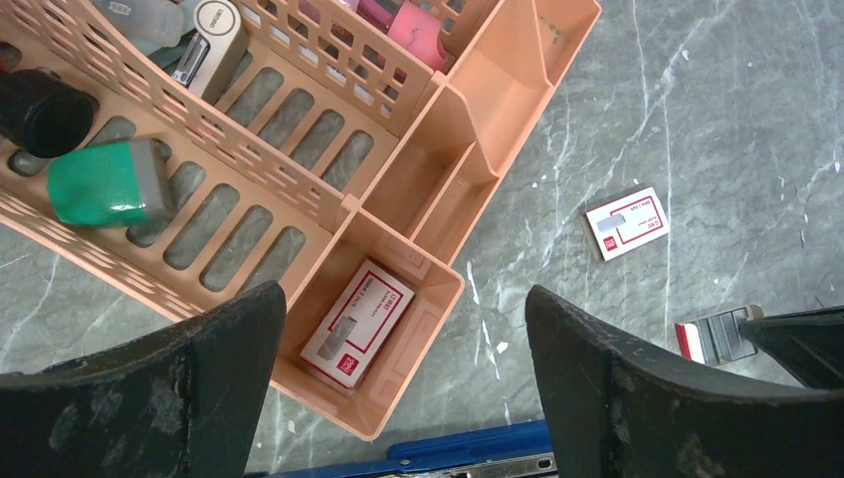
how far left or right do the fingers have to go to be in line with the white-and-red box at pixel (343, 344)
Answer in a sentence. To be in line with the white-and-red box at pixel (343, 344), the fingertips should slide 40 mm left.
If we only count the gripper's forward direction, how far is the white-and-red box at pixel (343, 344) from the fingertips? Answer in a sentence. To be level with the white-and-red box at pixel (343, 344), the gripper must still advance 32 mm.
